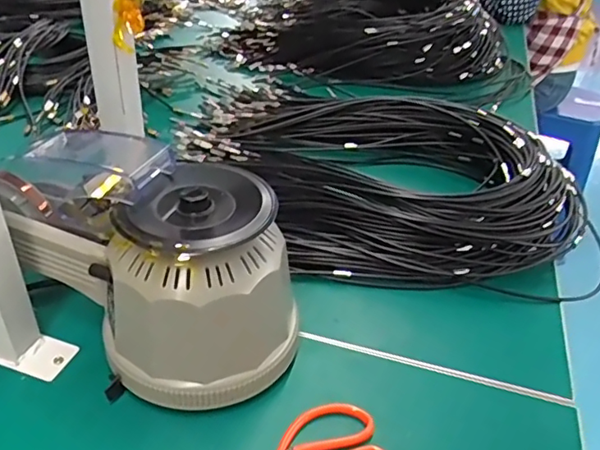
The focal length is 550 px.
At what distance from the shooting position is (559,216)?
24.28 inches

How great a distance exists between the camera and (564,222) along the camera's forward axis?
0.612m

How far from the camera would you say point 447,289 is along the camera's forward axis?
54.9 centimetres

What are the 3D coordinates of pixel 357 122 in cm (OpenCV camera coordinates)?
(8.2, -14.5, 78.7)

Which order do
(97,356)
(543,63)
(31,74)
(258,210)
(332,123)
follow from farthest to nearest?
(543,63) > (31,74) > (332,123) > (97,356) > (258,210)

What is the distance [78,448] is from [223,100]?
63.2cm

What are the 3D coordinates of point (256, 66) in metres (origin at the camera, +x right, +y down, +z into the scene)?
(-0.086, -0.310, 1.083)

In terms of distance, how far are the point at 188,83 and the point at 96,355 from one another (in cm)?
64.3

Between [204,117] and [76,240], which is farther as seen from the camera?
[204,117]

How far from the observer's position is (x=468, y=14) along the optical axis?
0.997 metres

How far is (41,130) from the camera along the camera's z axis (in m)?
0.808

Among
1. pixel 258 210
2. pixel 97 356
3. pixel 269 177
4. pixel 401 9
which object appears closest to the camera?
pixel 258 210

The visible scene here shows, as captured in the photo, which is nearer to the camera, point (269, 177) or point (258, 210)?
point (258, 210)

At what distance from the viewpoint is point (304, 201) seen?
61.6cm

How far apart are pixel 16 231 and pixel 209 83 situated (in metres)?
0.592

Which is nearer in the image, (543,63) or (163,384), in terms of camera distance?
(163,384)

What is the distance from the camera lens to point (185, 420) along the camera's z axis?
0.425m

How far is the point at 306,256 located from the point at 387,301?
0.094m

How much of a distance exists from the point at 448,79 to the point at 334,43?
0.224 metres

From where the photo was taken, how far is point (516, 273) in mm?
557

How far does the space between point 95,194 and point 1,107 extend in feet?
1.824

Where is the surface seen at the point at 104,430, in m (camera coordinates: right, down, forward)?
(-0.146, 0.154, 0.403)

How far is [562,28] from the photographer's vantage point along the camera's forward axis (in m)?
1.465
